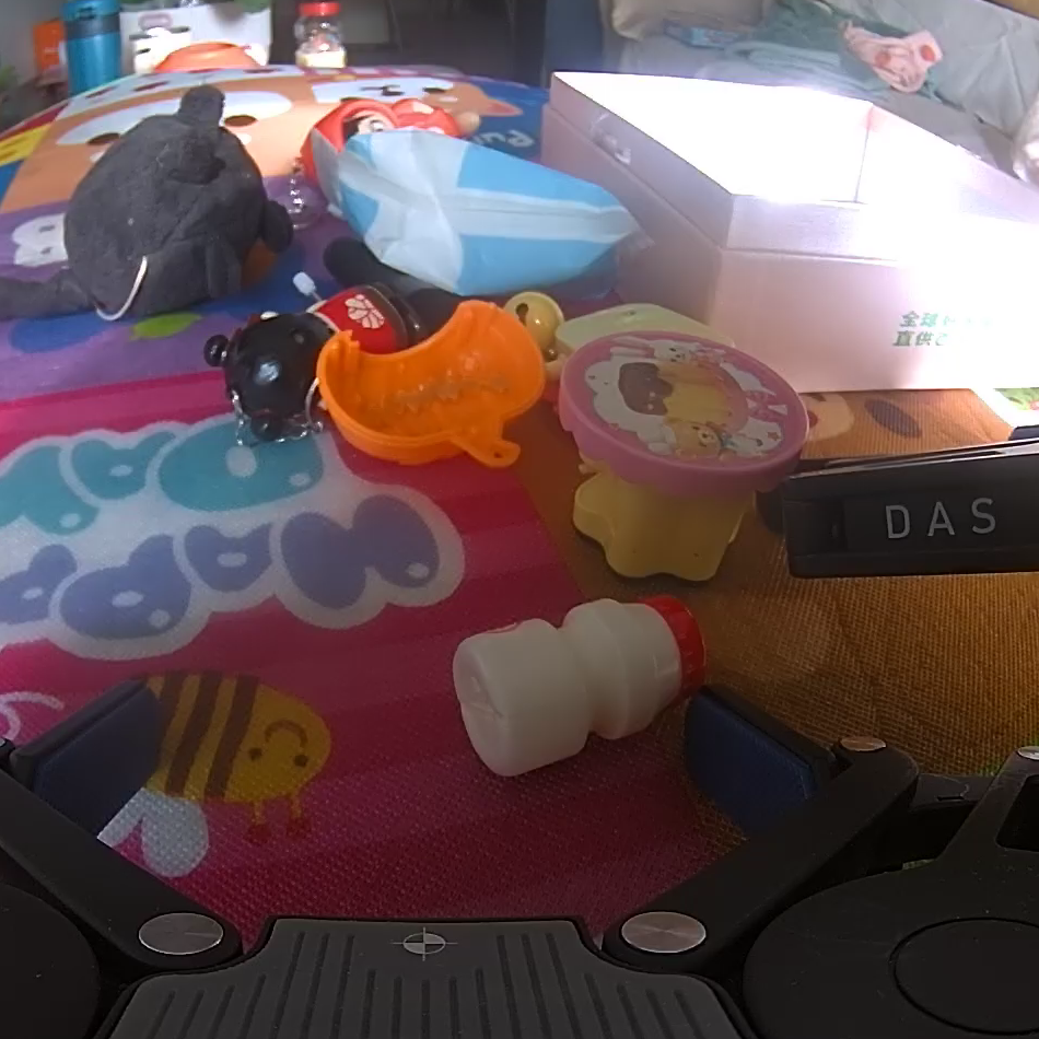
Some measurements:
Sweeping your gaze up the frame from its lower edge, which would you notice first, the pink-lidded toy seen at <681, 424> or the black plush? The pink-lidded toy.
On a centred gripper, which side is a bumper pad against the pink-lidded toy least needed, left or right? Left.
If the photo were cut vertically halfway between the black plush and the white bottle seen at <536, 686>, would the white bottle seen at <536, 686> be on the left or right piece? Right.
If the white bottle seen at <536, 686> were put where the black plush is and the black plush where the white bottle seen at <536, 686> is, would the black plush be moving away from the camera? No.
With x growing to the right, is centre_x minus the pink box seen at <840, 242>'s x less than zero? Yes.
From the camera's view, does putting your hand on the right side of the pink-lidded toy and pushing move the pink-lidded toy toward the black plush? Yes.
